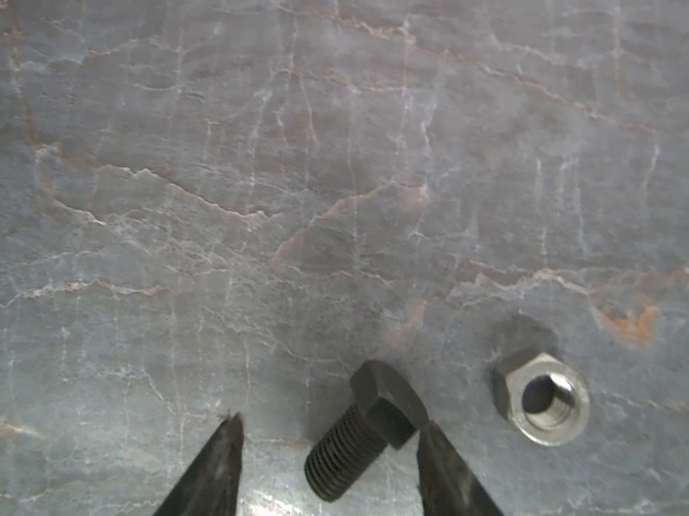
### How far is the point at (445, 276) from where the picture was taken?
Looks like 12 centimetres.

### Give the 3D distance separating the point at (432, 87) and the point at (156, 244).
Roughly 12 centimetres.

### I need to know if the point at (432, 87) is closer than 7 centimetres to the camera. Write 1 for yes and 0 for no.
0

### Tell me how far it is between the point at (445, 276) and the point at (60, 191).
15 centimetres or so.

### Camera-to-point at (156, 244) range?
The point at (156, 244) sits about 13 centimetres away.

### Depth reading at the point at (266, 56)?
Maybe 13 centimetres.

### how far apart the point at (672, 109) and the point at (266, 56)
My estimate is 15 centimetres.

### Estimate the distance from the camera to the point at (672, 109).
That's 12 centimetres.

